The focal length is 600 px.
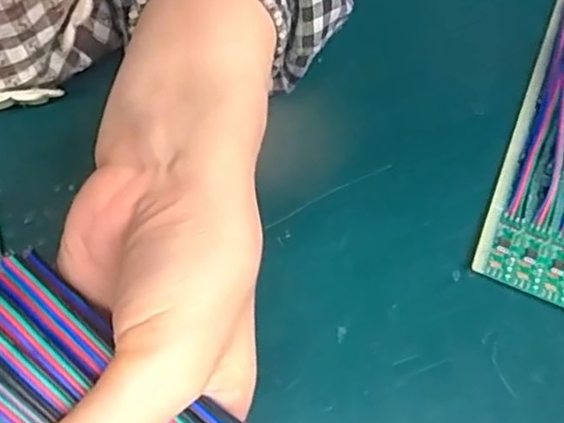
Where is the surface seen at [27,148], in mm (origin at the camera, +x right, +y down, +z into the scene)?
(-119, -30, 276)

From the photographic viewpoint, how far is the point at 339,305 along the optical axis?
0.255 m

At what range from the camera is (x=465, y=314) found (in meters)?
0.253

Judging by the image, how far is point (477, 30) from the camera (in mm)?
305

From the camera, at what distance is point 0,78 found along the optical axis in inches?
9.29

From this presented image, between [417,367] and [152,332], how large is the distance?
129mm

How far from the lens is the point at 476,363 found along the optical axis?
0.807ft

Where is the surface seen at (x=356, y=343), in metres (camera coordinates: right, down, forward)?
(0.030, 0.054, 0.248)

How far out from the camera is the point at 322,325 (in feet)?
0.829

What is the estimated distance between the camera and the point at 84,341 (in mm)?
174

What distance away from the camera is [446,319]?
25.1 cm

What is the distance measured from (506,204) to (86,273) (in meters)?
0.184

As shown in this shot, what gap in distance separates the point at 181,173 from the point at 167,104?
2.6cm

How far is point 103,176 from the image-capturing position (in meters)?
0.183

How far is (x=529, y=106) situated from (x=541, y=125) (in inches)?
0.60

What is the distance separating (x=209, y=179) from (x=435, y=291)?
127mm

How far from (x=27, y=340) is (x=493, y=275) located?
0.184 meters

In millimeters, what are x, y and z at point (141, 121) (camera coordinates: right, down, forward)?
(-44, -28, 184)
